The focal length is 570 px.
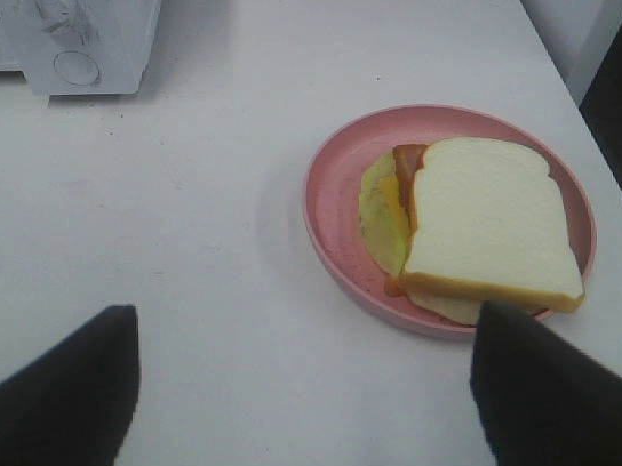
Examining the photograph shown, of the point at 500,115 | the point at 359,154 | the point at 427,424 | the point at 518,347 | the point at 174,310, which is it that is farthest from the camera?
the point at 500,115

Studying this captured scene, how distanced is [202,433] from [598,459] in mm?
301

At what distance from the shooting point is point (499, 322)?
0.358 ft

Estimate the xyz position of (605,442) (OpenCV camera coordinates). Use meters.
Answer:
(0.038, 0.027, 0.077)

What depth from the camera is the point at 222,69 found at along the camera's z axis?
0.552m

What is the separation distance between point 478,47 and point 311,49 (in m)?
0.171

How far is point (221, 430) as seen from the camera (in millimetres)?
349

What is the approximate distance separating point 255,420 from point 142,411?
69mm

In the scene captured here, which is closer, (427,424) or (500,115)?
(427,424)

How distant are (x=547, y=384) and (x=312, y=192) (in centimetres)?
34.5

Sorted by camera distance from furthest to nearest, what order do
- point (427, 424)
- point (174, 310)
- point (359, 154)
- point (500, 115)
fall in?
point (500, 115), point (359, 154), point (174, 310), point (427, 424)

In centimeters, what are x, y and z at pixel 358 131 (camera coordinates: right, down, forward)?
(3.9, -8.4, 46.8)

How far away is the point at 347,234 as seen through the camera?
42.6 centimetres

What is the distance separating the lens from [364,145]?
0.472 meters

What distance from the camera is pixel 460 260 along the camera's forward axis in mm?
361

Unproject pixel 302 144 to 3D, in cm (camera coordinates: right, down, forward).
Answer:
(-0.7, -7.7, 49.1)

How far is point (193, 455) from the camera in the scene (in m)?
0.341

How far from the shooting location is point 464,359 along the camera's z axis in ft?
1.233

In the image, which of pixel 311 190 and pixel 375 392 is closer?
pixel 375 392

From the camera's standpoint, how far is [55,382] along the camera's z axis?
8.6cm

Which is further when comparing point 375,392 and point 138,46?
point 138,46

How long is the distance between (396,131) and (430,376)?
0.210m

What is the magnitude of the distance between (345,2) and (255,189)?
28.6 centimetres
